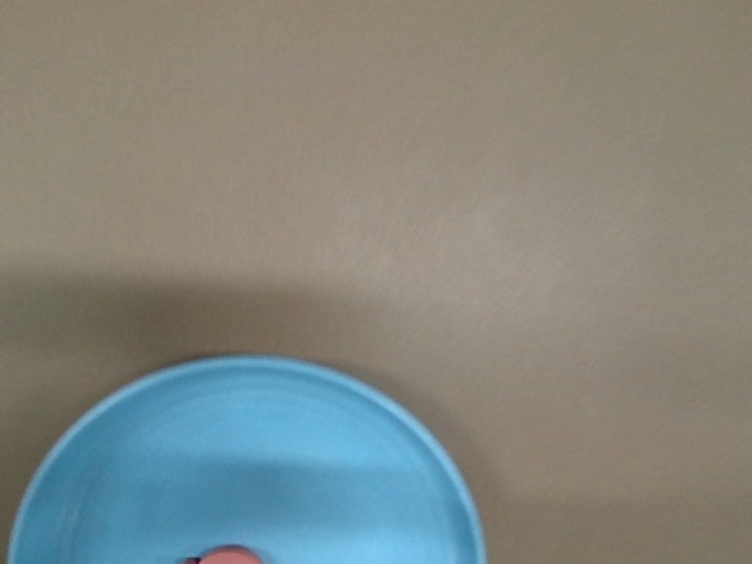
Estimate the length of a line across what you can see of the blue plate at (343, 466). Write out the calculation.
Physical size ≈ 19.5 cm
Edge pixels: (8, 554), (484, 554)
Size in pixels = 484 − 8 = 476 px
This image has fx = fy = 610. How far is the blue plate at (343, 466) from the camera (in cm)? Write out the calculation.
Distance from the camera = focal length × physical size ÷ size in pixels = 610 × 19.5 ÷ 476 = 25.0 cm
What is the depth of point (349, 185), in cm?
26.1
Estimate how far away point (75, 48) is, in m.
0.24
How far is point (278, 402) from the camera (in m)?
0.26
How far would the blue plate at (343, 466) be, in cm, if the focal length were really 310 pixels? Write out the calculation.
Distance from the camera = focal length × physical size ÷ size in pixels = 310 × 19.5 ÷ 476 = 12.7 cm
